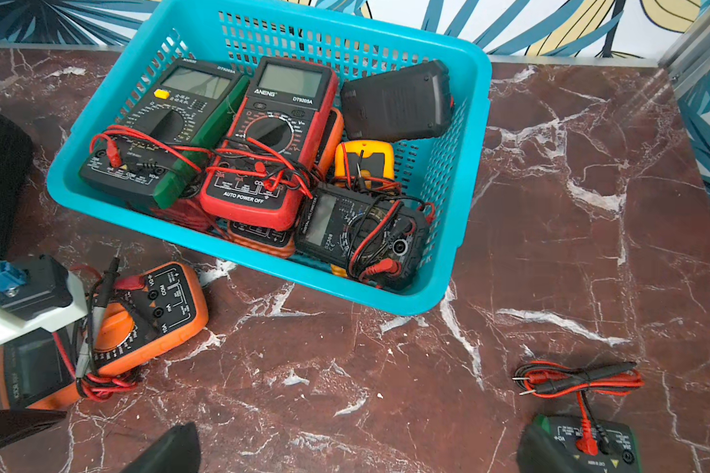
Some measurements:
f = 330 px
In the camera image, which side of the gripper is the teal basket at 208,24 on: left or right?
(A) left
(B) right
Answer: (A)
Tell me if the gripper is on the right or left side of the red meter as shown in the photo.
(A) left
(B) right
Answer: (B)
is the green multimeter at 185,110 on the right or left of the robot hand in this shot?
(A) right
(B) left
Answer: (B)
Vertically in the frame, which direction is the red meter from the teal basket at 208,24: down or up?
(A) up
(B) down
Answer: (B)
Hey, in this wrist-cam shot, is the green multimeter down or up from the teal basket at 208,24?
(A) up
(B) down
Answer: (B)
